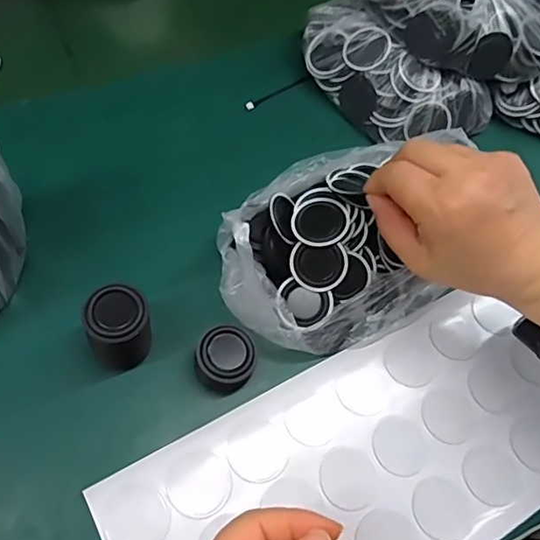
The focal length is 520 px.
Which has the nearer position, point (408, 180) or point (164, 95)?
point (408, 180)

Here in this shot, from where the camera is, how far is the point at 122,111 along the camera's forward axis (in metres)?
0.448

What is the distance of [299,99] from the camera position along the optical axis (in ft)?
1.552

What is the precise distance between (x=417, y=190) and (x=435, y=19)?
0.644 ft

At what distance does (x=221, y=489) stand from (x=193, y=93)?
33.1 centimetres

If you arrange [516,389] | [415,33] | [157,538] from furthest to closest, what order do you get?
[415,33]
[516,389]
[157,538]

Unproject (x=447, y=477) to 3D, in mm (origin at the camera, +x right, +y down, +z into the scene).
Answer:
(111, 131, 346)

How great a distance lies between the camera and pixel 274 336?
34.5cm

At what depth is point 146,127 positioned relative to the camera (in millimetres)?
449

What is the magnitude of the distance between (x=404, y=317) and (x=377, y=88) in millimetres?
196

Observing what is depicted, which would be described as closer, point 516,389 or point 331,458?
point 331,458

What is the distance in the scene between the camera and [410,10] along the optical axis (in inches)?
16.92

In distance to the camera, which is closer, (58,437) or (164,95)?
(58,437)

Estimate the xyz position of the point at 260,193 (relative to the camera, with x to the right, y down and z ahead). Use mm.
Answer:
(-9, -60, 410)

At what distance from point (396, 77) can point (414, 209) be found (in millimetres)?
186

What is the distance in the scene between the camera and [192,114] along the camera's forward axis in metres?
0.460

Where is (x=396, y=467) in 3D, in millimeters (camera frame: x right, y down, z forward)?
(78, 125, 343)

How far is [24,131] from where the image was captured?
0.410m

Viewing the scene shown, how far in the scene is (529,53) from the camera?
45.2 centimetres

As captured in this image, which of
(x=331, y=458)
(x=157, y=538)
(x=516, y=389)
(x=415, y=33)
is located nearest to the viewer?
(x=157, y=538)

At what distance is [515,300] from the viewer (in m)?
0.323

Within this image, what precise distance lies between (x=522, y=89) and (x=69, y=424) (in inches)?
17.94
